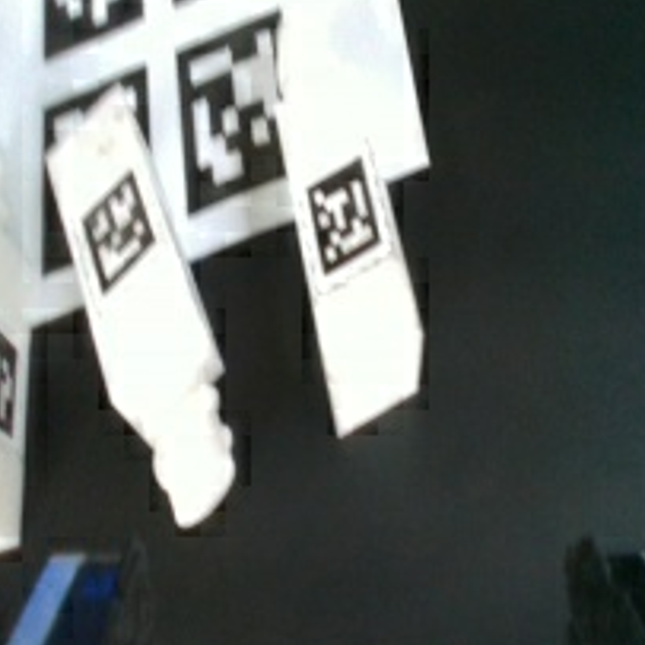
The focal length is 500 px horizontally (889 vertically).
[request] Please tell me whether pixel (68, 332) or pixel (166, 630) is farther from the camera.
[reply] pixel (68, 332)
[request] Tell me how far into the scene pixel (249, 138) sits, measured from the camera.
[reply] approximately 0.21 meters
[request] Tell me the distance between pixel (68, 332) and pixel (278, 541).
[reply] approximately 0.10 meters
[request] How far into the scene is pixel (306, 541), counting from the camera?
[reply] approximately 0.17 meters
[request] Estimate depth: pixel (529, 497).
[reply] approximately 0.17 meters
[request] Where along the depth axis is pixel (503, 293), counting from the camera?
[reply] approximately 0.18 meters
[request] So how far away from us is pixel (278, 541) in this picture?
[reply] approximately 0.17 meters
